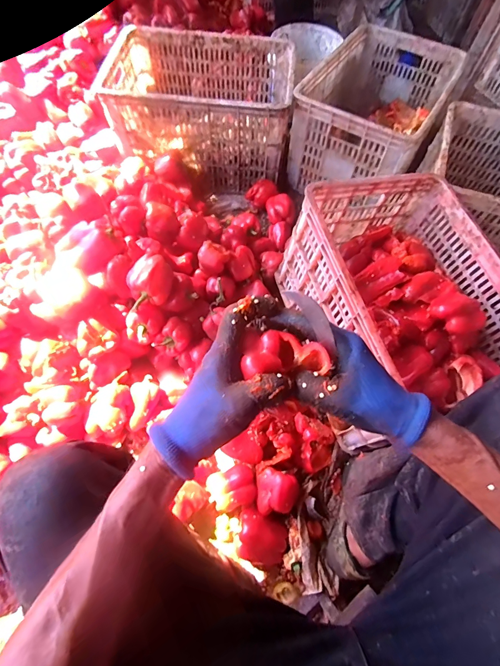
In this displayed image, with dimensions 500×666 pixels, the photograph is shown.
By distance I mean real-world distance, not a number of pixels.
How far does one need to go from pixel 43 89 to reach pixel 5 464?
1216 millimetres

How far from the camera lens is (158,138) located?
1.020m

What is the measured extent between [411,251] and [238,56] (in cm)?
88.9

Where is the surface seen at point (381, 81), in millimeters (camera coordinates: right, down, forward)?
(483, -923, 1253)

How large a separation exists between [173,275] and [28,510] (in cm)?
53.2

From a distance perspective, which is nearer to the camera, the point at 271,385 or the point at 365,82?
the point at 271,385

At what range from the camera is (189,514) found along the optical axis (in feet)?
2.119

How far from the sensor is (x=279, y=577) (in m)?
0.670

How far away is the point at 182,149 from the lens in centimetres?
104.8

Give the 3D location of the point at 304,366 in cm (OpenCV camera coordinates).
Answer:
(5.4, 3.3, 33.8)

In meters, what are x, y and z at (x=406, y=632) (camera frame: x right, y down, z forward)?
(0.159, 0.304, 0.347)

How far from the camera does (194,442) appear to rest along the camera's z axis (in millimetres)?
282

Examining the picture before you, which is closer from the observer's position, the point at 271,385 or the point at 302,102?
the point at 271,385

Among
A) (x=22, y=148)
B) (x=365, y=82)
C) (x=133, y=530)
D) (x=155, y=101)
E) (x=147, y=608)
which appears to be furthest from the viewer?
(x=365, y=82)

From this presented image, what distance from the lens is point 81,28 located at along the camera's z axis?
1157 mm

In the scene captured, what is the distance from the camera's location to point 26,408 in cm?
71.5

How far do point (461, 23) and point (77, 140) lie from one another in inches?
70.67

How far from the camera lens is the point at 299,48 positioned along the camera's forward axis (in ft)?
3.579

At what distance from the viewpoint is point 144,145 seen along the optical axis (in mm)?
1041

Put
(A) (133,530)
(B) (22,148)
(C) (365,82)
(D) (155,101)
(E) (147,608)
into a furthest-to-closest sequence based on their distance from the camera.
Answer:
1. (C) (365,82)
2. (B) (22,148)
3. (D) (155,101)
4. (E) (147,608)
5. (A) (133,530)

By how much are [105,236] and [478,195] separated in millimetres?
830

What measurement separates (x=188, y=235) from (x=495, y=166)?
95.8 centimetres

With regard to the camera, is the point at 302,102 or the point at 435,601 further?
the point at 302,102
